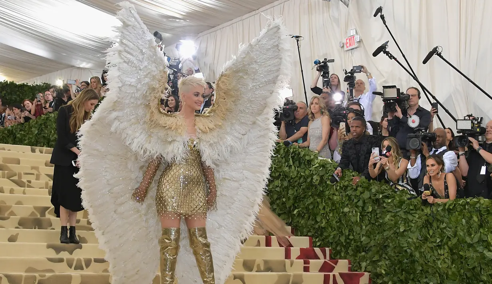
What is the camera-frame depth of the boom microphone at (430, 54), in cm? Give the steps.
Opposite edges: (437, 47), (422, 63)
Real size across the line of sight ~ 28.3 cm
Apparent size = sqrt((437 - 422)**2 + (63 - 47)**2) = 22 px
Focal length ~ 530 px
Distance from the camera = focal length * real size / apparent size = 530 * 28.3 / 22 = 681.8 cm
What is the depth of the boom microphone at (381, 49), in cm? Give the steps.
Opposite edges: (372, 54), (389, 41)
Real size across the line of sight ~ 29.7 cm
Apparent size = sqrt((389 - 372)**2 + (54 - 41)**2) = 21 px
Distance from the camera = focal length * real size / apparent size = 530 * 29.7 / 21 = 749.6 cm
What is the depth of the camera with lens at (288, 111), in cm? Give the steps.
Opposite edges: (292, 100), (285, 121)
Real size across the line of sight ~ 31.1 cm
Apparent size = sqrt((292 - 285)**2 + (121 - 100)**2) = 22 px
Distance from the camera = focal length * real size / apparent size = 530 * 31.1 / 22 = 749.2 cm
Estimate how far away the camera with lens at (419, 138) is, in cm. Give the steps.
Opposite edges: (406, 148), (435, 133)
Real size across the line of sight ~ 33.4 cm
Apparent size = sqrt((435 - 406)**2 + (148 - 133)**2) = 33 px
Distance from the camera = focal length * real size / apparent size = 530 * 33.4 / 33 = 536.4 cm
